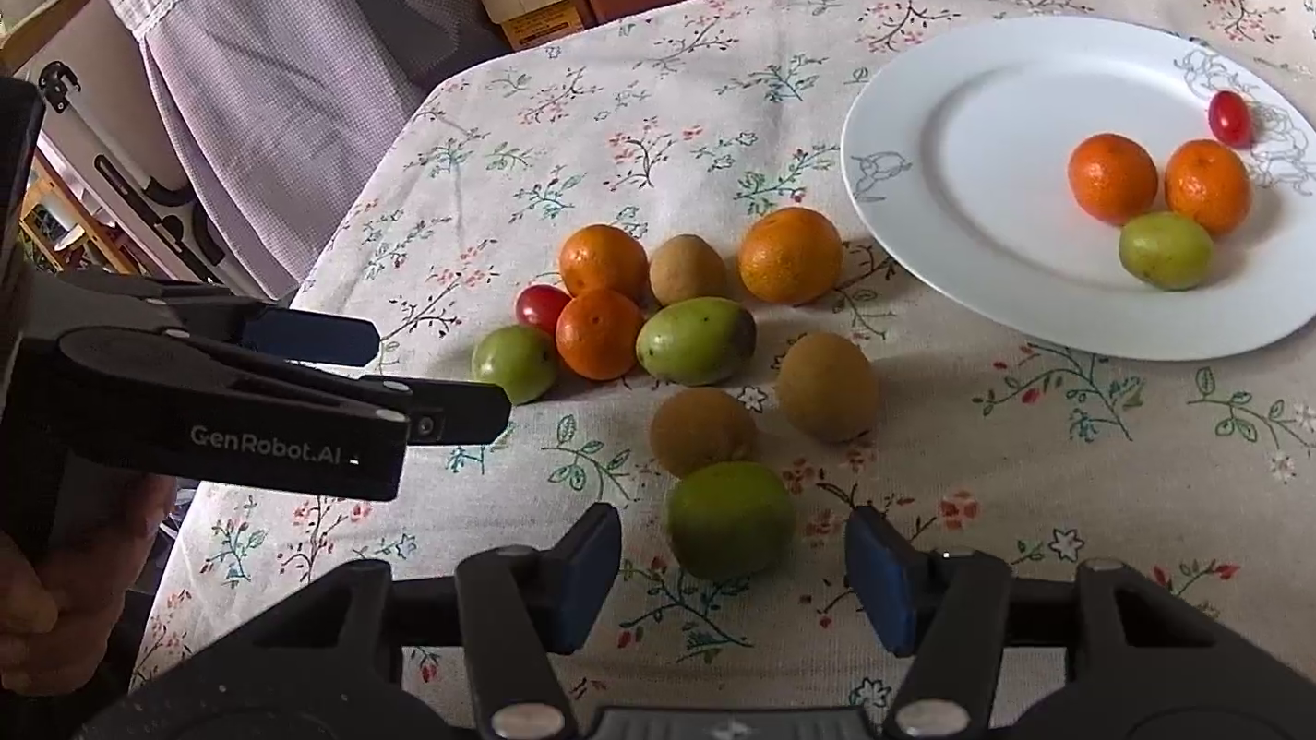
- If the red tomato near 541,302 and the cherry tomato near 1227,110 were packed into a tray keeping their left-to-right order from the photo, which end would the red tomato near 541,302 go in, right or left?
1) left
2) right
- 1
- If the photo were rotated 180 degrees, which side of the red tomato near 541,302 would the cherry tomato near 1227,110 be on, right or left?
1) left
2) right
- 1
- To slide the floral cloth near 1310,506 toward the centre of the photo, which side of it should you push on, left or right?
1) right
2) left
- 1
